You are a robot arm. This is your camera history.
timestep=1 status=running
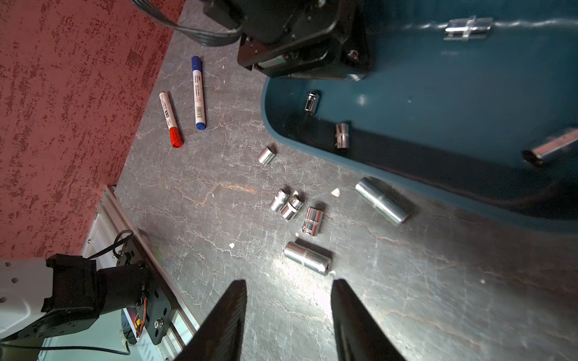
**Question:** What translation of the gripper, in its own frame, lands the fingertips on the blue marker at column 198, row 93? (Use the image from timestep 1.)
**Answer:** 6 inches to the left, 2 inches up, 13 inches forward.

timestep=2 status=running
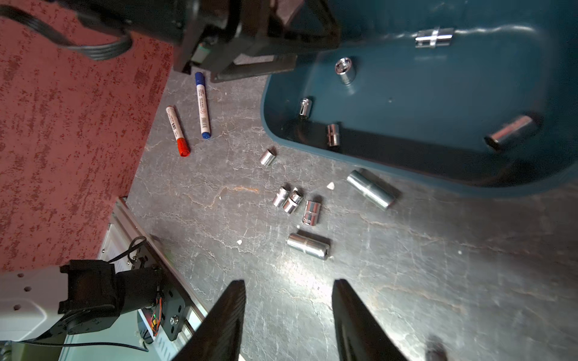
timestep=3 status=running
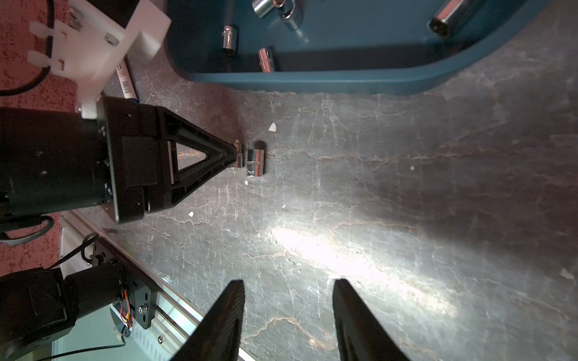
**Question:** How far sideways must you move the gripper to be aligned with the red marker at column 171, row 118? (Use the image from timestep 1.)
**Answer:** 9 inches to the left.

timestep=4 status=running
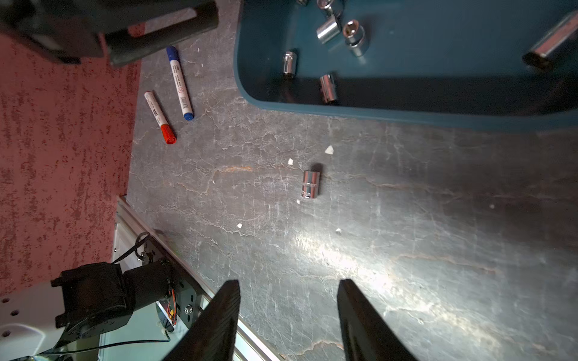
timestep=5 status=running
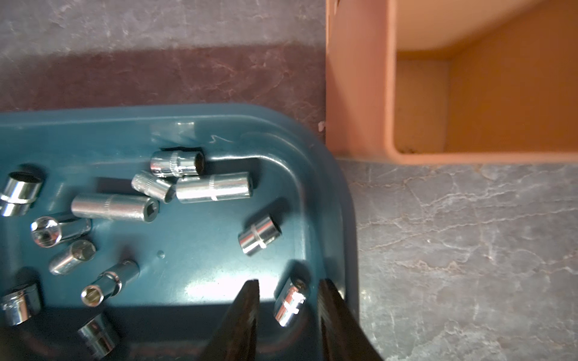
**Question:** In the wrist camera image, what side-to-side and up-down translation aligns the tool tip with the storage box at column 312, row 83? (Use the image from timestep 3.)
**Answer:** 1 inch to the right, 3 inches up.

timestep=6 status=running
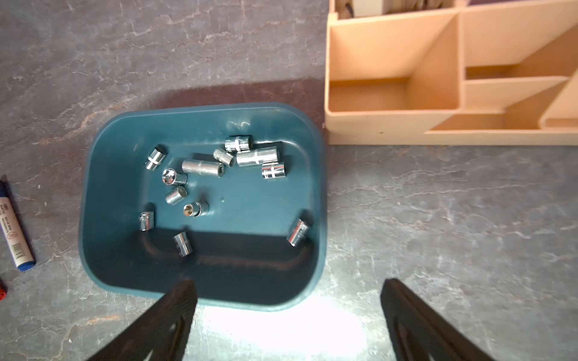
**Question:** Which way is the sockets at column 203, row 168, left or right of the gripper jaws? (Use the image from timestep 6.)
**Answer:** Left.

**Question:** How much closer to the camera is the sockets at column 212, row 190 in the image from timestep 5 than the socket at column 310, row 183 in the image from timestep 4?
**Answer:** 3 inches.

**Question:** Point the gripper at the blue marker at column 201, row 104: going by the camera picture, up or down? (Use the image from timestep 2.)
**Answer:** Up.

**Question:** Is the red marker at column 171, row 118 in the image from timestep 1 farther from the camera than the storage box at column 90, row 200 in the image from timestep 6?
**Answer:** Yes.

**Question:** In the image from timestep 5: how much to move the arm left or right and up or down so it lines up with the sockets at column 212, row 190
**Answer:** 2 inches to the left, 1 inch up.

